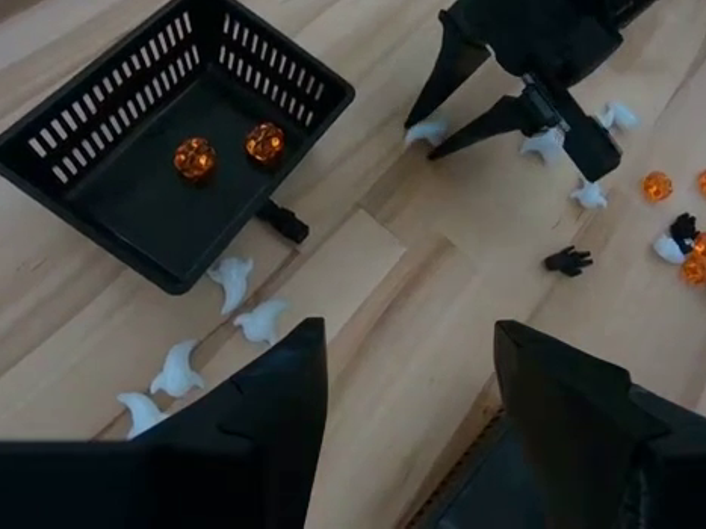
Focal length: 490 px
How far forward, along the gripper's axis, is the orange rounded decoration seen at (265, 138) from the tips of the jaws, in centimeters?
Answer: 21.9 centimeters
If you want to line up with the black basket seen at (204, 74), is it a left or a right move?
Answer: Left
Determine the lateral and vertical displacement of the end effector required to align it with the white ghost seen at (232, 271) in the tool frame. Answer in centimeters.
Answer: 9.5 centimeters left; 4.7 centimeters down
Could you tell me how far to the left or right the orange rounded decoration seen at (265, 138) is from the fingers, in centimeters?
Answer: 8.2 centimeters left
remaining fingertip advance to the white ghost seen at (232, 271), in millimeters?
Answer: 168 millimeters
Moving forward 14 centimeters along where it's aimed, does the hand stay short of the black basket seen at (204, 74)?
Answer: Yes
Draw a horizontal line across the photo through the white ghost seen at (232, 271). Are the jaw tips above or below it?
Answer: Below
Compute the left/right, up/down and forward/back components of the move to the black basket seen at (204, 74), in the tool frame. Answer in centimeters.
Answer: 12.5 centimeters left; 6.1 centimeters up; 24.5 centimeters forward
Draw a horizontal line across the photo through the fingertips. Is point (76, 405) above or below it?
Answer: Below
